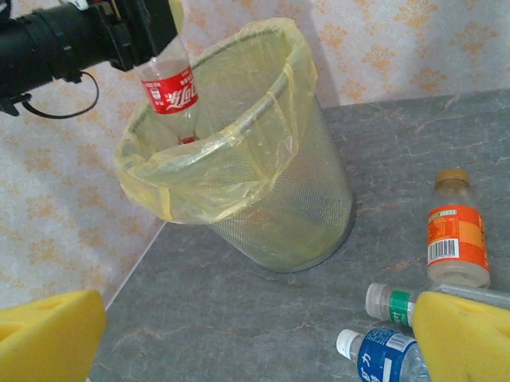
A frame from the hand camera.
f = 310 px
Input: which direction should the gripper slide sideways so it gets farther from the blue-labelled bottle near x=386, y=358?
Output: left
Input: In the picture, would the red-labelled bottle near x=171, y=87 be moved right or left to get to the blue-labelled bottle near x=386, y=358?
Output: right
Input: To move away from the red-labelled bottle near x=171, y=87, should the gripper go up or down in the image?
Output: down
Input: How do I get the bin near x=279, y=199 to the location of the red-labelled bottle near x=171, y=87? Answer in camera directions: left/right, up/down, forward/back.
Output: left by 125 mm, up by 129 mm and forward by 1 mm
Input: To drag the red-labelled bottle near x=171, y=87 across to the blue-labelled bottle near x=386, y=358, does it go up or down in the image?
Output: down
